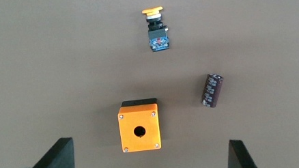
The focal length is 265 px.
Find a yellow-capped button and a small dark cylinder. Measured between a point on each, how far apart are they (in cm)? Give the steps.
Yellow-capped button: pixel (156, 29), depth ≈ 48.9 cm
Small dark cylinder: pixel (211, 90), depth ≈ 51.6 cm
Offset across the image ≈ 15.9 cm
Depth offset = 51.6 - 48.9 = 2.7 cm
Total distance = √(offset across the image² + depth offset²) = √(15.9² + 2.7²) = 16.1 cm
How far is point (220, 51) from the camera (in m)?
0.528
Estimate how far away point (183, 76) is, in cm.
53.4
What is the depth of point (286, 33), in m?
0.528
